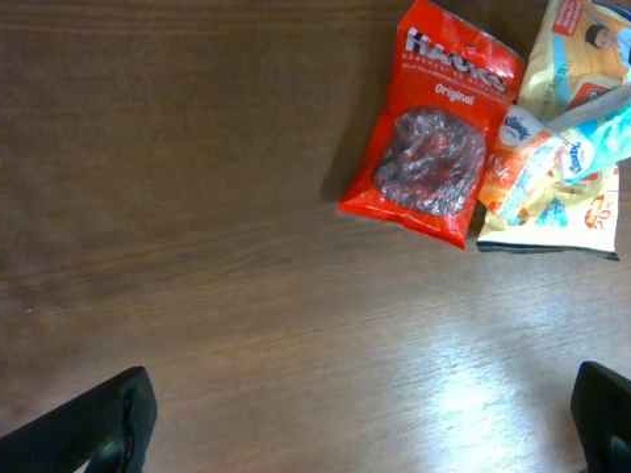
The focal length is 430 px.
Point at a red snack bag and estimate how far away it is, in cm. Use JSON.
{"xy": [458, 71], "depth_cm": 31.4}
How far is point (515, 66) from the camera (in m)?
0.340
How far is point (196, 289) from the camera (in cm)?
31.8
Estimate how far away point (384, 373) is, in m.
0.378
